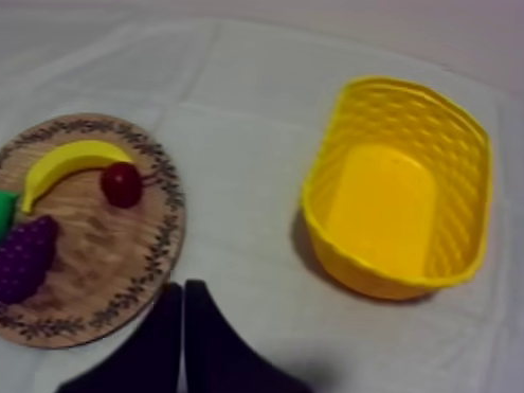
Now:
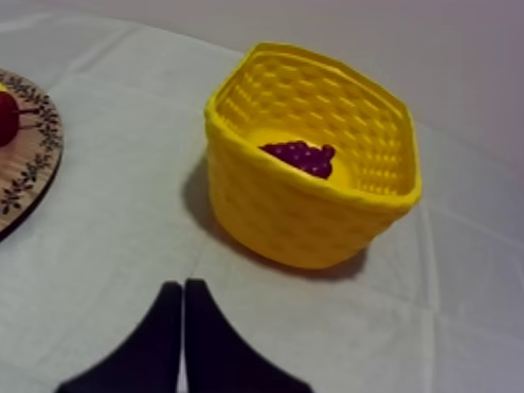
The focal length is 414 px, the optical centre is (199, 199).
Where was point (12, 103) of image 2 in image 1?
[133, 172]
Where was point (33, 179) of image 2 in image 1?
[167, 243]
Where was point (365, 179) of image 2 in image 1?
[450, 198]
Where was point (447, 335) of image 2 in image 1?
[504, 343]
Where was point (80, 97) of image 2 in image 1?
[190, 135]
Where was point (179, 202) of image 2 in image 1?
[288, 245]
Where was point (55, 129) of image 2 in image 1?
[175, 185]
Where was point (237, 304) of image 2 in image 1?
[335, 333]
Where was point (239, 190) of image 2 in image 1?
[334, 261]
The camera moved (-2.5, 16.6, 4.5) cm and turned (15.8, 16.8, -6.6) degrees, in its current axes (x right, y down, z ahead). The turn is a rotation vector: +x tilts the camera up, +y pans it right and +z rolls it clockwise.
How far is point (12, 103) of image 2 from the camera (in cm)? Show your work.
Match in image 1: (133, 172)
Lens distortion: too large to triangulate
Estimated depth ≈ 35.8 cm
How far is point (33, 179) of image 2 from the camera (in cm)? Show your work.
Match in image 1: (167, 243)
Lens distortion: too large to triangulate
Estimated depth ≈ 33.5 cm
